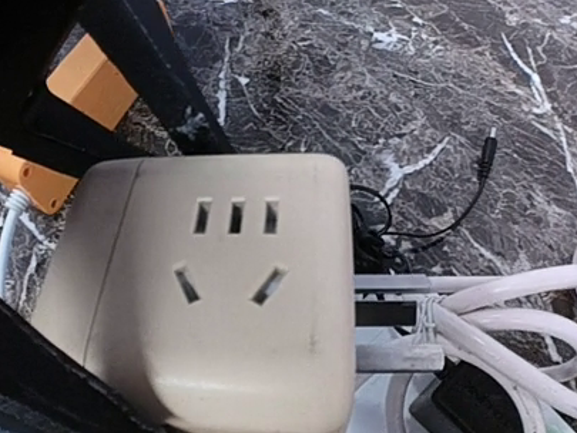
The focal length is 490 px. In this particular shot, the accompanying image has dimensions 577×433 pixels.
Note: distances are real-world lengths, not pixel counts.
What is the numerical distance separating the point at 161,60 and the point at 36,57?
0.097 feet

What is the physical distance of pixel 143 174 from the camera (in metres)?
0.092

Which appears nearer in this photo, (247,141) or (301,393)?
(301,393)

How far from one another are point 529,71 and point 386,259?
19.2cm

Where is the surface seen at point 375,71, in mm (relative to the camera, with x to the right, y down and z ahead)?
(60, -99, 323)

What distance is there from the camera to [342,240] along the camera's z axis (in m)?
0.082

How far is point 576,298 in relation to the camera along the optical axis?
9.52 inches

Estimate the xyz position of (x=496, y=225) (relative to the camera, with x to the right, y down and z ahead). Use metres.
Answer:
(0.120, 0.004, 0.265)

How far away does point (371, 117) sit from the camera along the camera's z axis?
303 mm

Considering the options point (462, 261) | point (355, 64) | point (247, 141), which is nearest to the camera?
point (462, 261)

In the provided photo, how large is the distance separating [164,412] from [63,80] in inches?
10.11

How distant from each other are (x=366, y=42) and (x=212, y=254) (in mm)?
299

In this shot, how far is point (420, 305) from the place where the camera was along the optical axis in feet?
0.436

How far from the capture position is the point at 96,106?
0.923ft

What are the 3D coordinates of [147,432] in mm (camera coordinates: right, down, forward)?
(-21, 33, 67)

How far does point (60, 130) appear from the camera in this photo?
114 mm

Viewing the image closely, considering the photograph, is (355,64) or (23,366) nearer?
(23,366)

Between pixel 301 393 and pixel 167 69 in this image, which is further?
pixel 167 69

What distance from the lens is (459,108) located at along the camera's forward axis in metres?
0.306

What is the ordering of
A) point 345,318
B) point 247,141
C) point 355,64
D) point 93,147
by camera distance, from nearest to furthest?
point 345,318, point 93,147, point 247,141, point 355,64

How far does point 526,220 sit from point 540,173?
0.038m

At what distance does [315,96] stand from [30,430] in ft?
0.926

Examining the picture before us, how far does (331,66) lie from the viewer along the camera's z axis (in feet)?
1.071
